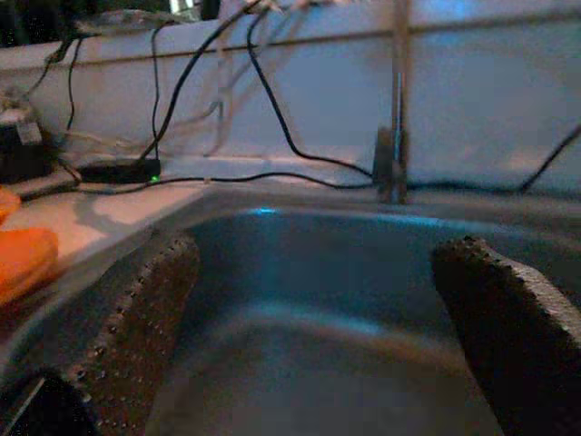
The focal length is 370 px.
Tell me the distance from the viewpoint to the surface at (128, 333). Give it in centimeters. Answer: Around 6.4 centimeters.
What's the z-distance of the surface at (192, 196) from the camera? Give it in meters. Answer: The camera is 0.518 meters from the surface at (192, 196).
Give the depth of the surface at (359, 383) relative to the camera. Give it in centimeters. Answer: Looks like 40.3 centimeters.
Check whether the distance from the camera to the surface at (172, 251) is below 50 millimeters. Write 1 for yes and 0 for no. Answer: 0
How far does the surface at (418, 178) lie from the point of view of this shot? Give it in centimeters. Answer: Close to 47.5 centimeters.
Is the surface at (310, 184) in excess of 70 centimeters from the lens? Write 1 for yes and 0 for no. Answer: 0
